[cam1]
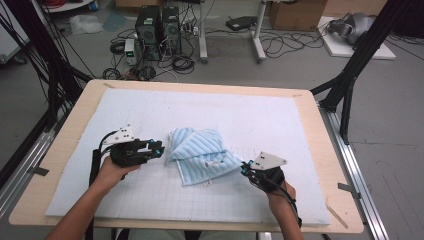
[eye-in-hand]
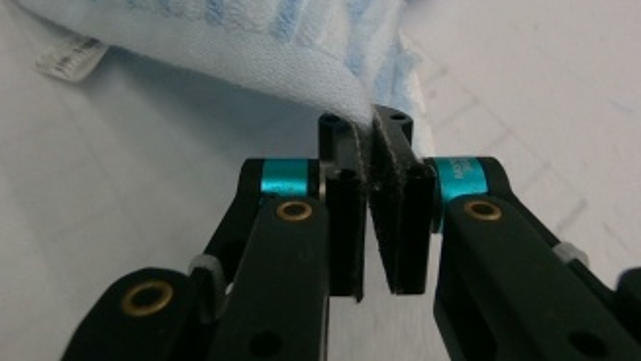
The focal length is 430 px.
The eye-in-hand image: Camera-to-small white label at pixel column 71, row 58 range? 16.1 centimeters
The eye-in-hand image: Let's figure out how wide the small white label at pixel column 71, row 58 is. 2.2 centimeters
